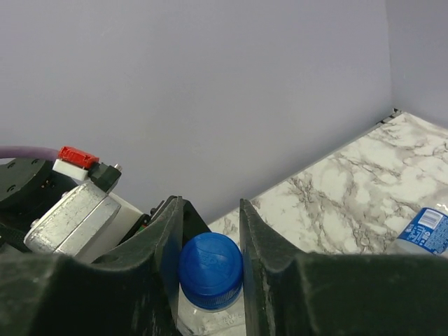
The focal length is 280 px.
What's the straight-line gap from fingertip to the blue cap at [211, 271]? Report lengths in cm. Answer in a sentence. -> From the end effector fingertips to the blue cap at [211, 271] it is 4.5cm.
